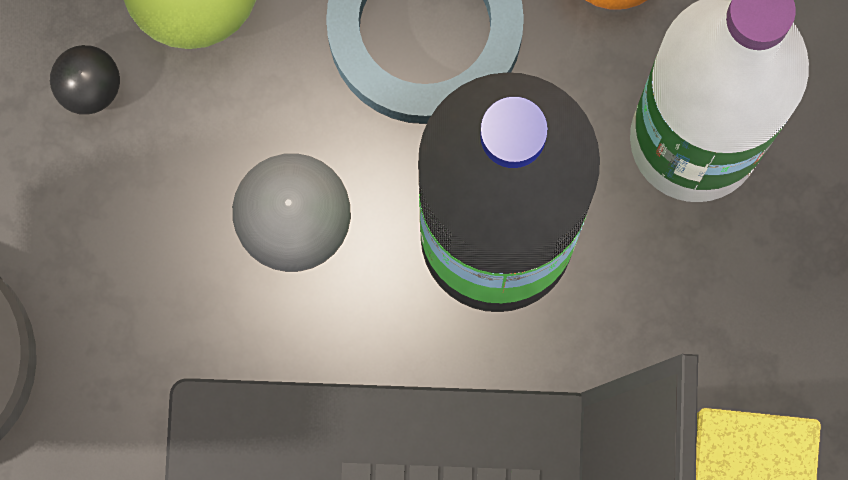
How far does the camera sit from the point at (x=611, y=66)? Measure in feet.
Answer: I'd say 4.8 ft.
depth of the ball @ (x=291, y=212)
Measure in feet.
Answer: Depth: 4.5 ft.
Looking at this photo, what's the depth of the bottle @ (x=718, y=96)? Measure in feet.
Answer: I'd estimate 4.1 ft.
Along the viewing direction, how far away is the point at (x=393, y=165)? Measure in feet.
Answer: Close to 4.8 ft.
